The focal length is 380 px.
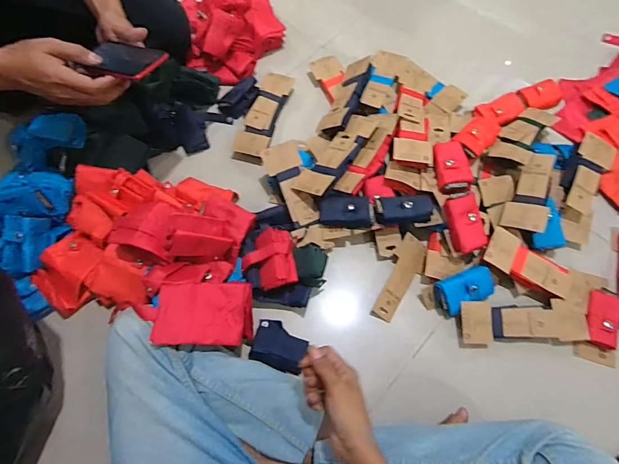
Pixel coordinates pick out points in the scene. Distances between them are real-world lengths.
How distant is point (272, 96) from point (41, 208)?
0.494m

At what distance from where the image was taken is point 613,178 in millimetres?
769

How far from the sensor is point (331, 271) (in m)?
0.717

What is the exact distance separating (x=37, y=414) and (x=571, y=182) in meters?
0.977

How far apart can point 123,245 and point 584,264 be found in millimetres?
844

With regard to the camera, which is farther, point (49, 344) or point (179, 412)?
point (49, 344)

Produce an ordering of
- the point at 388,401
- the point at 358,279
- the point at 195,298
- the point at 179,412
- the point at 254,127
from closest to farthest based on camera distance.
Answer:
the point at 179,412 < the point at 195,298 < the point at 388,401 < the point at 358,279 < the point at 254,127

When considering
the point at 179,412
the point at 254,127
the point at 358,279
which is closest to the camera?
the point at 179,412

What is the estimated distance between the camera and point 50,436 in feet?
2.014

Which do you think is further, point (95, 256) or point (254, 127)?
point (254, 127)

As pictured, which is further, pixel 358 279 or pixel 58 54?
pixel 358 279

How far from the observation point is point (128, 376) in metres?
0.531

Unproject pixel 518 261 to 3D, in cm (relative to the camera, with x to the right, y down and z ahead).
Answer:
(36.5, 5.1, 66.2)

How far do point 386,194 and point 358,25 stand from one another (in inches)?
21.74

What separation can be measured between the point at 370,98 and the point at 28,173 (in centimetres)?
69.4

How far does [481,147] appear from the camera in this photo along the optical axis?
0.720 meters

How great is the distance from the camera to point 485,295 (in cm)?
65.9

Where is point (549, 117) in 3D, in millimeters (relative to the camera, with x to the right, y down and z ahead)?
(511, -245, 809)

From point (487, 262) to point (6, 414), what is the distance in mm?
753

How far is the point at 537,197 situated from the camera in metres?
0.683

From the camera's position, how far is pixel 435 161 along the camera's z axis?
0.693 m

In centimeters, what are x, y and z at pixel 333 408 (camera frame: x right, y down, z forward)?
(2.9, 21.1, 45.5)

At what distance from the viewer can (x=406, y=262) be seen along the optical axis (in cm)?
69.7
